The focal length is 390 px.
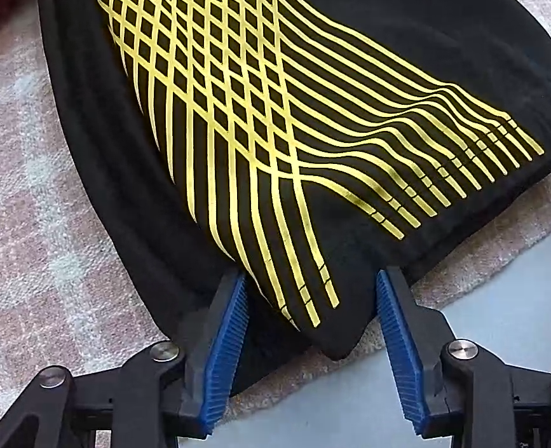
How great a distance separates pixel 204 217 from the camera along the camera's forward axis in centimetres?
11.8

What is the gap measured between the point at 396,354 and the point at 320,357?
45 millimetres

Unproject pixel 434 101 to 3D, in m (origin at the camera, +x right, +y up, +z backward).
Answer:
(0.061, 0.046, -0.136)

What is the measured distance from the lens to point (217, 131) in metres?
0.123

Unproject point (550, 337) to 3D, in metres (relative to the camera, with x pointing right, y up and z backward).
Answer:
(0.128, -0.060, -0.148)

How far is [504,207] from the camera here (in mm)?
146

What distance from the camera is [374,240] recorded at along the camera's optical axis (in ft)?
0.412

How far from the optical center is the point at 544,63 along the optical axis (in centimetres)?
14.5

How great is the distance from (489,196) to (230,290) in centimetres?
10.0

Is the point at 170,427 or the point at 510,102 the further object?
the point at 510,102

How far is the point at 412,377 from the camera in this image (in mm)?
78

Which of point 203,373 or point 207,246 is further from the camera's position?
point 207,246

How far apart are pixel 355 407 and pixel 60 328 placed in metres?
0.109

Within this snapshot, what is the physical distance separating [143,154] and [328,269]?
0.071 m

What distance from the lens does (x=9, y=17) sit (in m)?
0.128

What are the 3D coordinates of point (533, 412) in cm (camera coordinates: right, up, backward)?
(5.2, -4.3, -6.2)

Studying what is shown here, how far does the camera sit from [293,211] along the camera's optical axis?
4.73 inches

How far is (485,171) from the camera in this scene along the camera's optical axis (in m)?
0.131

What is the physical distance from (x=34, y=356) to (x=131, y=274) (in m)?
0.052

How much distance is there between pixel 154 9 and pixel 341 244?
107mm

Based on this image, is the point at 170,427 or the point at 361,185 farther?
the point at 361,185
